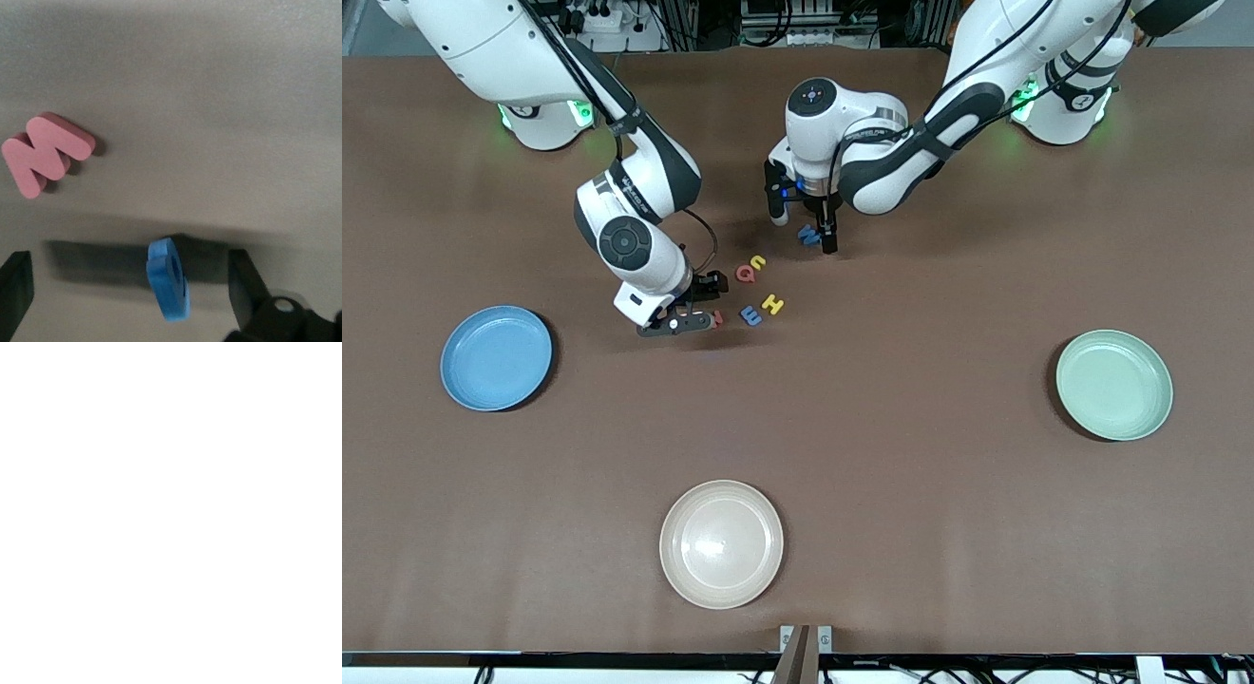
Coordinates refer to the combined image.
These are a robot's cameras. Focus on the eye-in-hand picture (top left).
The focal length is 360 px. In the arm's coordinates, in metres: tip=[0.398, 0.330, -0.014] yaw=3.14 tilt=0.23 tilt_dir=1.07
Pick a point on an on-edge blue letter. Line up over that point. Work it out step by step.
On-edge blue letter: pixel (169, 279)
Spot straight below the gripper: (130, 257)
Offset right in the picture ≈ 0.020 m
Offset up in the picture ≈ 0.014 m (measured parallel to the ground, though from here the point appears below the landing spot)
Picture right, in the arm's axes = (cos(yaw), sin(yaw)) = (cos(3.14), sin(3.14)) = (-1.000, 0.002)
Picture up, in the arm's axes = (-sin(yaw), cos(yaw)) = (-0.002, -1.000)
Move = offset right × picture right + offset up × picture up = 0.020 × (-1.000, 0.002) + 0.014 × (-0.002, -1.000) = (-0.020, -0.014) m
Goal = tip + move = (0.398, 0.330) + (-0.020, -0.014) = (0.378, 0.316) m
Length of the move = √((-0.020)² + (-0.014)²) = 0.024 m
Lined up to begin with (within 0.02 m)? 0.024 ≥ 0.02, so no
